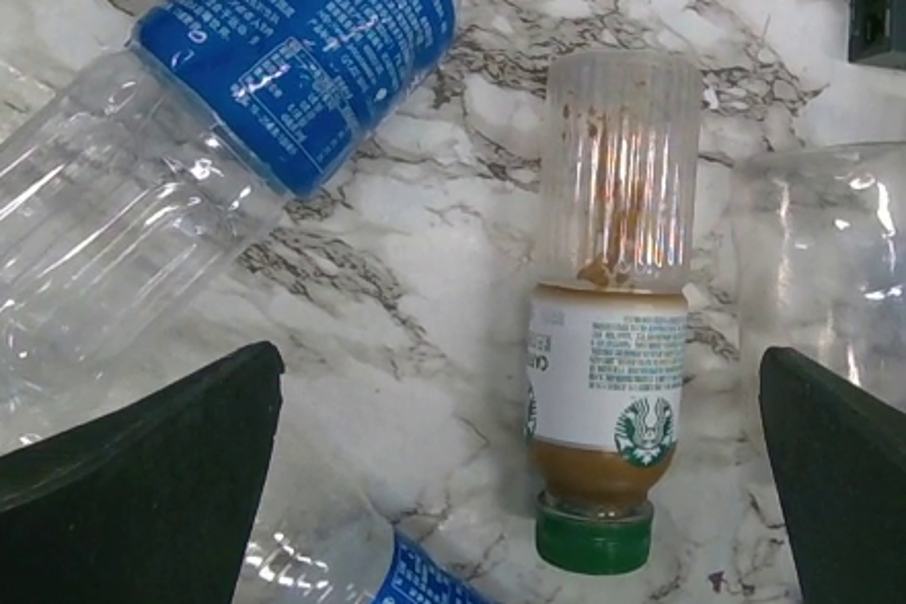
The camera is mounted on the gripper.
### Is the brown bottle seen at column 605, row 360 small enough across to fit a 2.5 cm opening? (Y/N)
N

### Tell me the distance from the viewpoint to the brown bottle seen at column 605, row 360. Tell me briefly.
25.3 cm.

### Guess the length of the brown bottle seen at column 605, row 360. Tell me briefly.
16.8 cm or so.

